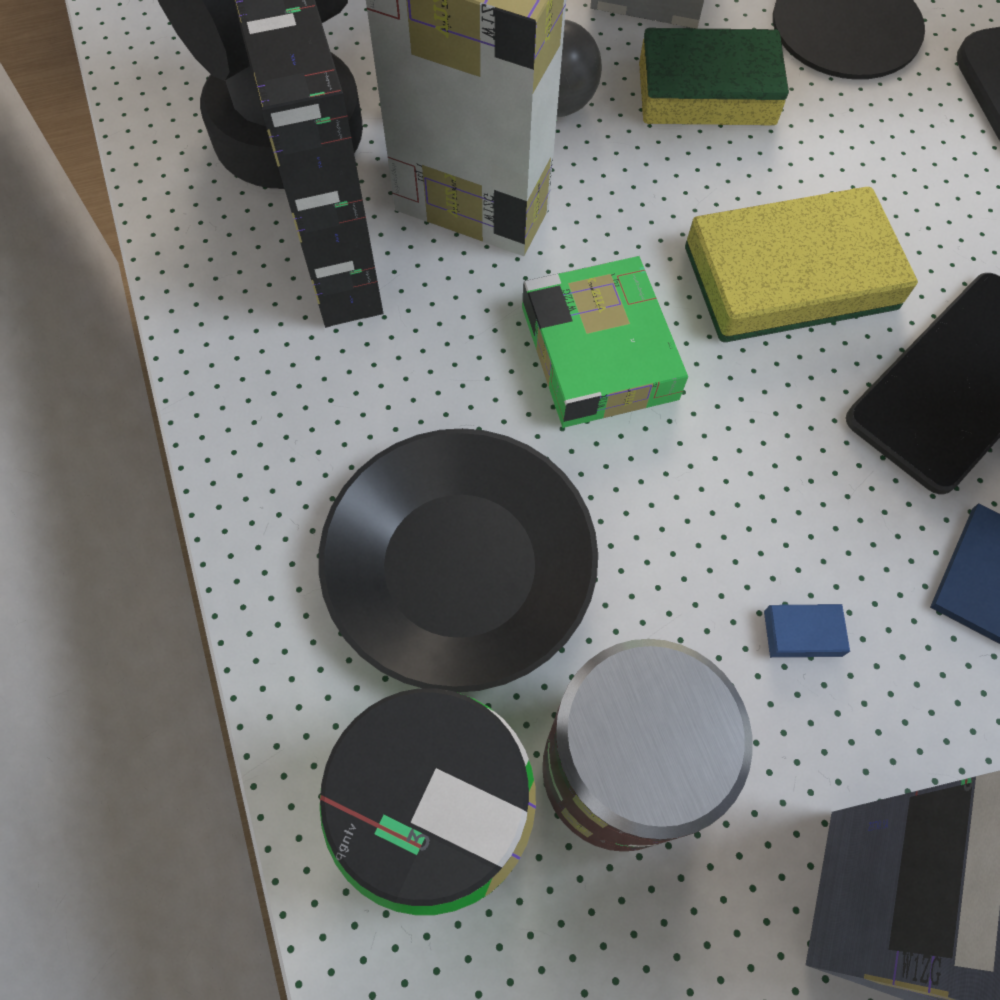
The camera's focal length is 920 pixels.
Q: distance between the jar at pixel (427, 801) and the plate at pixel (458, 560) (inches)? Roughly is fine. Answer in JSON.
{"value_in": 7}
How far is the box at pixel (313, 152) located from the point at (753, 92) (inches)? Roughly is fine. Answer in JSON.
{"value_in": 12}
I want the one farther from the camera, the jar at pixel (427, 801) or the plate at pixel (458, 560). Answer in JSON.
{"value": "plate"}
